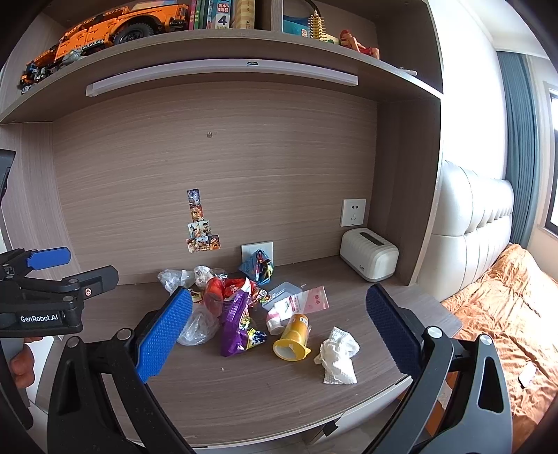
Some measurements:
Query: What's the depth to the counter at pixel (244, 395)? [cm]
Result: Approximately 26 centimeters.
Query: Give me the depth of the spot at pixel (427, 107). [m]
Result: Approximately 0.36 meters.
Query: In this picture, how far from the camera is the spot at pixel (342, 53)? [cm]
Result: Approximately 23 centimeters.
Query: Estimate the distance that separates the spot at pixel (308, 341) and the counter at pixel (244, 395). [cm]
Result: Approximately 16 centimeters.
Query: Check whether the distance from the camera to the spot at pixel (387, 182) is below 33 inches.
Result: Yes.
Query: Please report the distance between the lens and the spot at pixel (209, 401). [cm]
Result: Approximately 25 centimeters.
